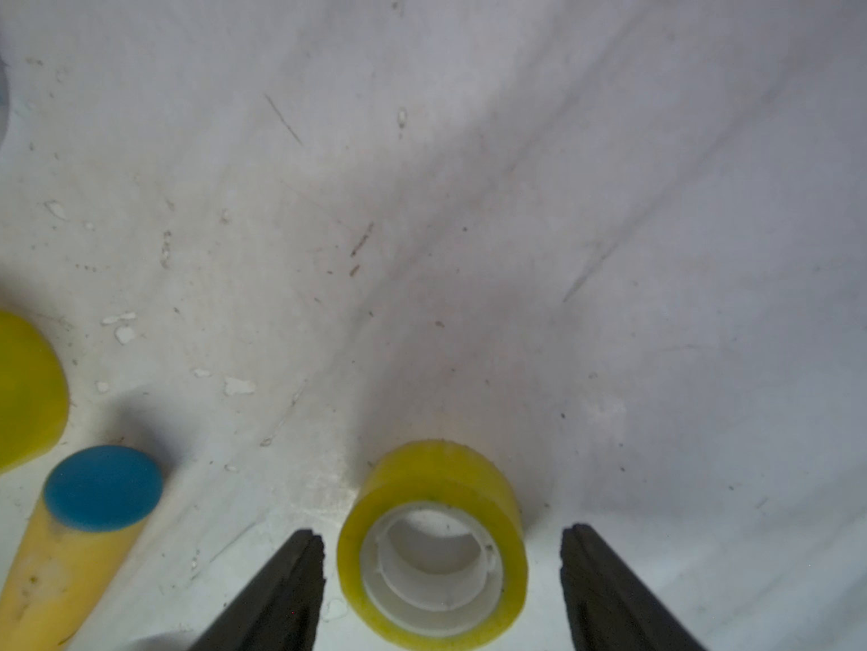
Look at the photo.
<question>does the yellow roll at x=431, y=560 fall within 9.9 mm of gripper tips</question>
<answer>no</answer>
